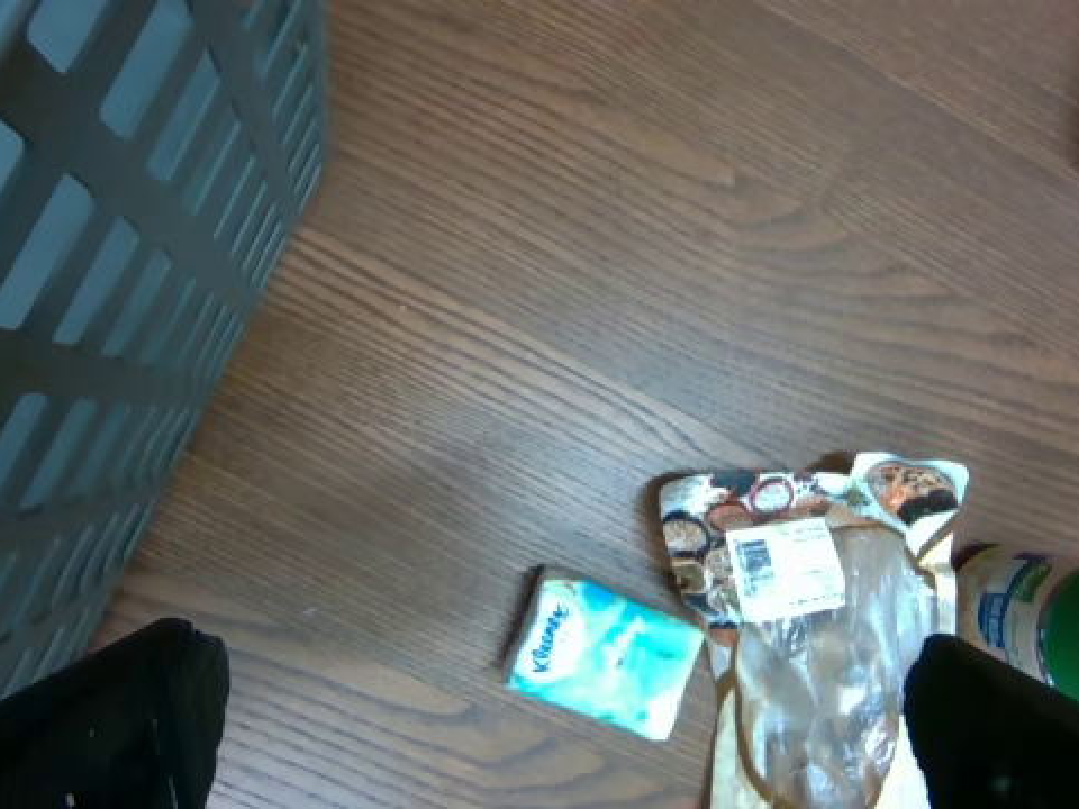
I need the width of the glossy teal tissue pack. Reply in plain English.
Close to 5.2 centimeters.
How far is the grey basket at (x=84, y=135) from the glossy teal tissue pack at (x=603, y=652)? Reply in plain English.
Just about 26.1 centimeters.
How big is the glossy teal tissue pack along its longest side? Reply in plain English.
My estimate is 7.5 centimeters.
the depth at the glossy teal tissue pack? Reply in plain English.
I'd say 30.9 centimeters.
